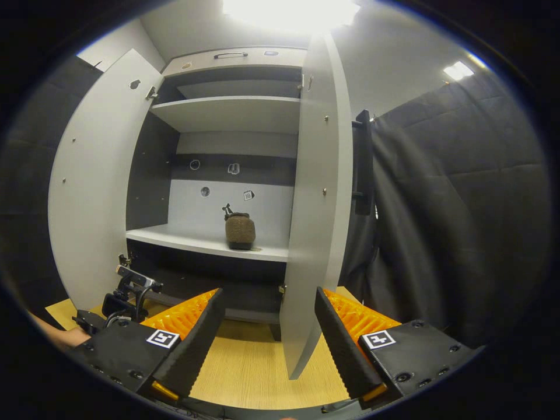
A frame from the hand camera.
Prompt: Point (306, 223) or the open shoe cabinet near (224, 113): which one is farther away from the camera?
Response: open shoe cabinet near (224, 113)

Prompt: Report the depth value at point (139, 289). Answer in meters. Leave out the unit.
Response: 0.234

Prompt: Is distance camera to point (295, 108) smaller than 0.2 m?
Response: nope

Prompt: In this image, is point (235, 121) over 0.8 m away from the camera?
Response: nope

